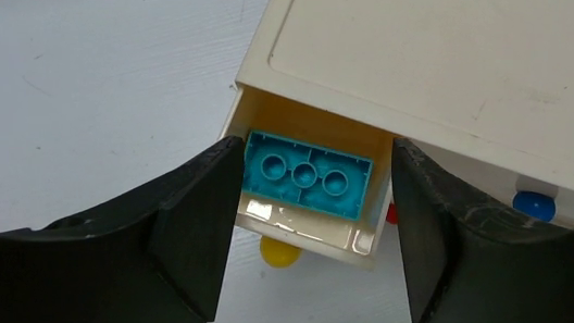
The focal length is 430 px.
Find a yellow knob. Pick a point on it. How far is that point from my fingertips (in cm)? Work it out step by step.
Where the fingertips would meet: pixel (315, 146), depth ≈ 14.9 cm
Yellow knob: pixel (279, 255), depth ≈ 18.9 cm
Forward = object depth − fingertip depth = 18.9 − 14.9 = 4.0 cm
Right of the fingertips ≈ -1.7 cm
Down from the fingertips ≈ 5.3 cm
Distance = √(forward² + right² + down²) = √(4.0² + (-1.7)² + 5.3²) = 6.9 cm
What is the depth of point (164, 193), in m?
0.093
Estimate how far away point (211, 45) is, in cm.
44.1
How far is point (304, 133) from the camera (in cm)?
22.4
